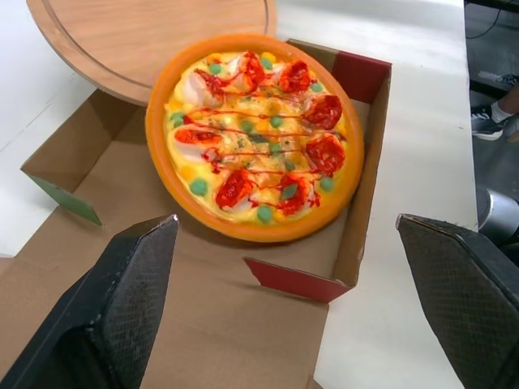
(1) Does a 200 mm opening suffice to grasp the printed pizza drawing at (255, 127) across its width?
(A) No
(B) Yes
Solution: B
